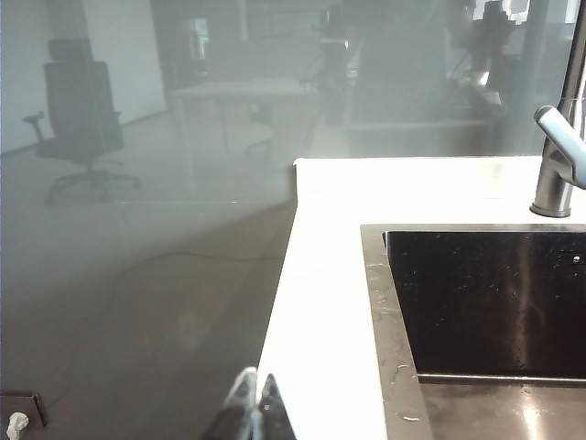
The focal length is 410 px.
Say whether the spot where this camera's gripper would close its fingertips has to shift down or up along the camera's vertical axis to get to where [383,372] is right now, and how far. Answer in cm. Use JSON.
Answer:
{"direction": "down", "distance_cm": 5.8}

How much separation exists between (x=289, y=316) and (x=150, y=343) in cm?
52.0

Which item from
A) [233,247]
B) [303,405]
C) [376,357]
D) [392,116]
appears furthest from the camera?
[233,247]

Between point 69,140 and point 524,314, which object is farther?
point 69,140

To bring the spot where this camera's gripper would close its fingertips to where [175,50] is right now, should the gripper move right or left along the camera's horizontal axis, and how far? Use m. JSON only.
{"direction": "left", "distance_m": 0.161}

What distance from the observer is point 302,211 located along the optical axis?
22.48 inches

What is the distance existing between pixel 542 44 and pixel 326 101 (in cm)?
28.3

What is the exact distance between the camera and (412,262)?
0.489 meters

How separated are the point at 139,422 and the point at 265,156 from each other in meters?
0.602

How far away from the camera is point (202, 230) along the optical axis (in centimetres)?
66.4

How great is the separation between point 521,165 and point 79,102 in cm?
62.9

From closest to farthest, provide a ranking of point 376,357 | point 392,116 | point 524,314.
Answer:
1. point 376,357
2. point 524,314
3. point 392,116

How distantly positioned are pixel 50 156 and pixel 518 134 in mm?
682

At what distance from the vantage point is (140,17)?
1.816 feet

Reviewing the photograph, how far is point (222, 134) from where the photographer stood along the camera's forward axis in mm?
605

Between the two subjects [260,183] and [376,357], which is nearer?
[376,357]

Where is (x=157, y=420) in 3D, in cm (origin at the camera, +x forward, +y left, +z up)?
(82.5, 28.2, -39.3)

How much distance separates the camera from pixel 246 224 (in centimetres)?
65.5

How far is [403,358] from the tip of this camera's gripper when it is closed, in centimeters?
20.4

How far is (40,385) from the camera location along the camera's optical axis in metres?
0.811

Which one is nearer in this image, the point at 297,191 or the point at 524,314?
the point at 524,314

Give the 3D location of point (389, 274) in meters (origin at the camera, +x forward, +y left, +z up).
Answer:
(0.388, -0.083, -0.050)

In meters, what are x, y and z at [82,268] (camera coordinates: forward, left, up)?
(0.704, 0.367, -0.079)

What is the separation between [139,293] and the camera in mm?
716

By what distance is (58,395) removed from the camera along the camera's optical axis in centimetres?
81.8

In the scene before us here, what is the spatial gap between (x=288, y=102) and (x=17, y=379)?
0.750m

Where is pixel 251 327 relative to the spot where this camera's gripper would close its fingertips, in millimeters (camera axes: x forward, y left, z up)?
(633, 77, -149)
